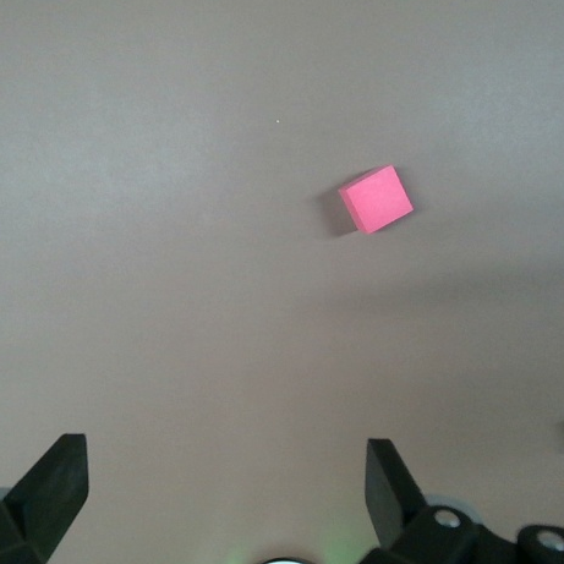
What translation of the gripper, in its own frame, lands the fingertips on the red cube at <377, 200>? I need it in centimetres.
right: 14.9 cm, up: 12.7 cm, forward: 39.8 cm

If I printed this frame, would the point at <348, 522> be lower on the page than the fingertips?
yes

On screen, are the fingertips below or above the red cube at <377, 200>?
below

